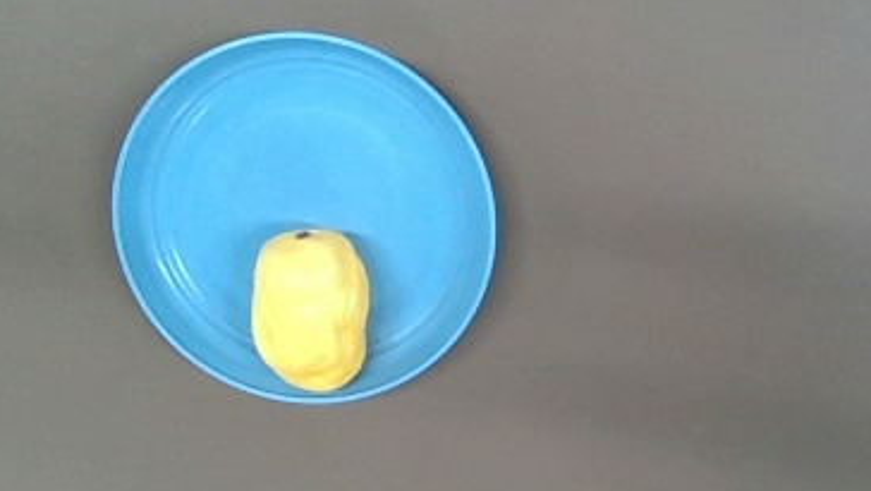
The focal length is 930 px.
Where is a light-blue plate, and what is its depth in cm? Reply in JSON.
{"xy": [273, 135], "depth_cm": 48.4}
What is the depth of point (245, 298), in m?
0.509
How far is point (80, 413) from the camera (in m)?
0.537
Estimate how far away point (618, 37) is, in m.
0.474
